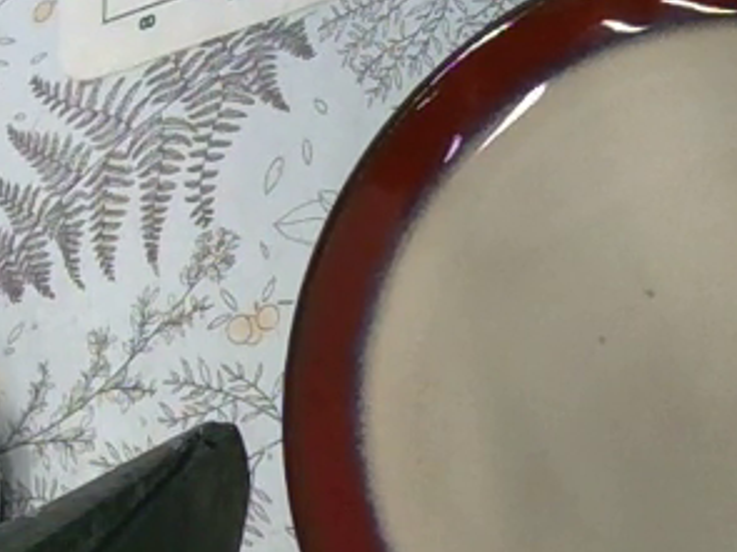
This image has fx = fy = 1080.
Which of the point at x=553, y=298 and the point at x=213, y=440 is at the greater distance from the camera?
The point at x=553, y=298.
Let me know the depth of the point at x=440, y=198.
27.9 centimetres.
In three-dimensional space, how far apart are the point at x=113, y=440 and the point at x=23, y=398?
4.3 centimetres.
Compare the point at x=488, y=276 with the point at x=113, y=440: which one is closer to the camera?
The point at x=488, y=276.
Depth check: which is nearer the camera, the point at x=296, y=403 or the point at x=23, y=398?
The point at x=296, y=403.
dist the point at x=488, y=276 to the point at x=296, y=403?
5.7 centimetres.
